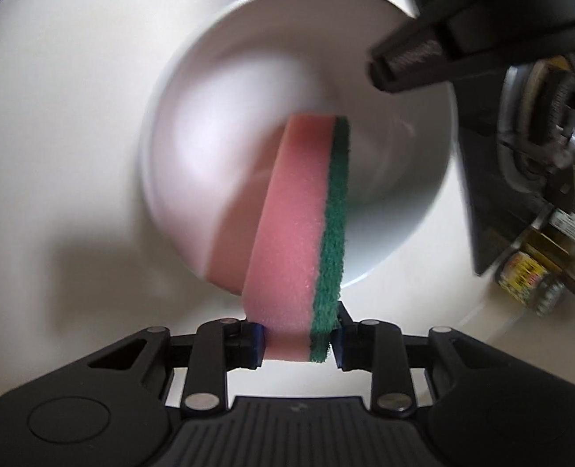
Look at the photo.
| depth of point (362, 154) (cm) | 18 |
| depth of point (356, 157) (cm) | 18 |
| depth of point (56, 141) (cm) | 13 |
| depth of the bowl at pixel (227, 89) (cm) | 14 |
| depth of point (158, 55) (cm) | 12 |
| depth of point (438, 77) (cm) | 9 |
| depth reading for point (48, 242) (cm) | 15 |
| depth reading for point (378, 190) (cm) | 18 |
